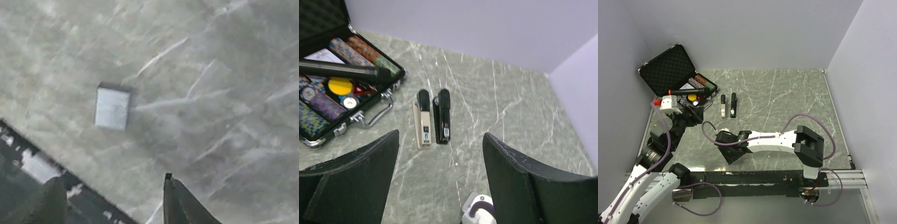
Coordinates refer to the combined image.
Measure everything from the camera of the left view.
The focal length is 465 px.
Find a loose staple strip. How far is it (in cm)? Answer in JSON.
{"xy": [113, 106], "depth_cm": 17.7}
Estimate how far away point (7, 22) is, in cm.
17.4
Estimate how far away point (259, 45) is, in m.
0.159
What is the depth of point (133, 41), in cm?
16.8
